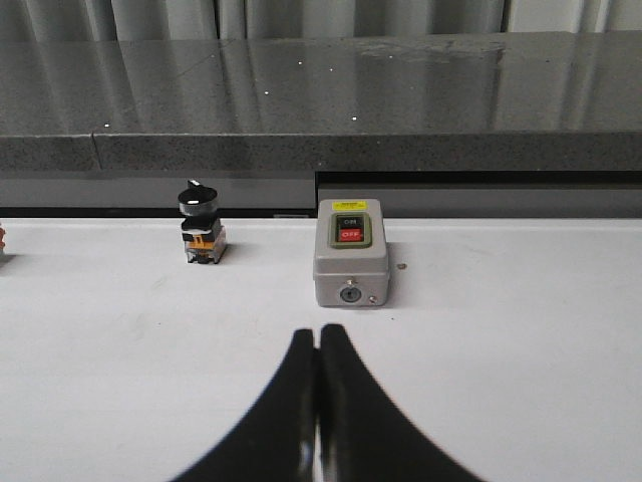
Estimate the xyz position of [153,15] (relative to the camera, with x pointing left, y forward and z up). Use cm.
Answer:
(34.7, 105.5, 45.2)

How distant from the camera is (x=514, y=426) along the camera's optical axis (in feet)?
0.959

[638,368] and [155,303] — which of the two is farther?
[155,303]

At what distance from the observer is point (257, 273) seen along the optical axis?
1.450 feet

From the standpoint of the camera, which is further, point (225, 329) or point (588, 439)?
point (225, 329)

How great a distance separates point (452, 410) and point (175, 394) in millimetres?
177

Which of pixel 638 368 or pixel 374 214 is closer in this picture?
pixel 638 368

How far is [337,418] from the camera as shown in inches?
3.02

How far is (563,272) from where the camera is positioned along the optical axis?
0.423 m

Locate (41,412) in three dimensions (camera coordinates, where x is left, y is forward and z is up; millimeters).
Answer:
(175, 316, -116)

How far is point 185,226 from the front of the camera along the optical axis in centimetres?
43.9

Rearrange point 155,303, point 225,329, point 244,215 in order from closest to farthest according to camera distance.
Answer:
point 225,329
point 155,303
point 244,215

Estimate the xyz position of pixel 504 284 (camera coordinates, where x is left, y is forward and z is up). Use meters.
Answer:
(-0.155, 0.413, -0.046)

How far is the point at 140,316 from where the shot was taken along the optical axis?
0.396 metres

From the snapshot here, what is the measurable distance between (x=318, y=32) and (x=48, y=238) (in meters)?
0.748

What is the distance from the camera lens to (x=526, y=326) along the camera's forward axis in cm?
36.6

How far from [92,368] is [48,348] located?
45mm

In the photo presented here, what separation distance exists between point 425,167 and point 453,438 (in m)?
0.262

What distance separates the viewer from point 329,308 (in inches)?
15.51

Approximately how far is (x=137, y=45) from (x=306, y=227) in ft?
2.229

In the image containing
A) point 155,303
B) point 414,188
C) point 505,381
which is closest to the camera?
point 505,381

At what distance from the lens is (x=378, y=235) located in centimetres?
39.2

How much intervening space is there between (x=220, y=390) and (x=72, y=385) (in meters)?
0.101
